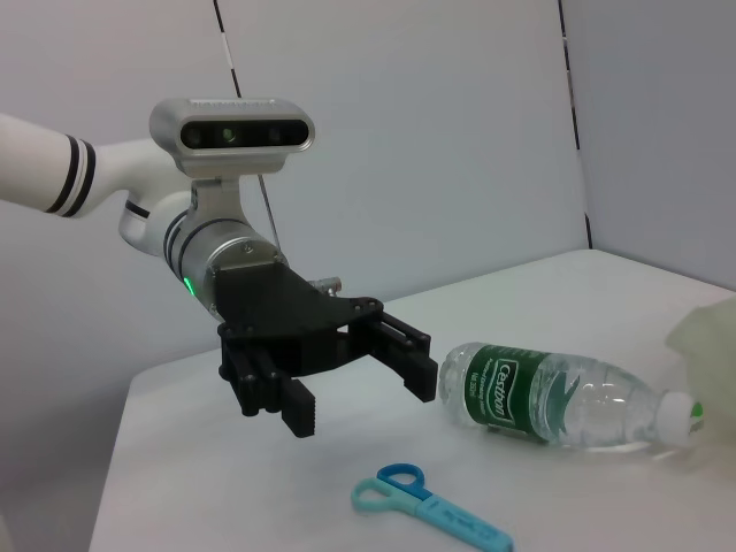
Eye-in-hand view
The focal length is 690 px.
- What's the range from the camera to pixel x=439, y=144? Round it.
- 87 centimetres
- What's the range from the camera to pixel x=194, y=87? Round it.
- 80 centimetres
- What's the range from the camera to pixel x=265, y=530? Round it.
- 46 centimetres
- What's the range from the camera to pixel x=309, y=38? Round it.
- 81 centimetres
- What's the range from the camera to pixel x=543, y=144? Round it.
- 90 centimetres
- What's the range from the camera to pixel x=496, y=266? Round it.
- 93 centimetres
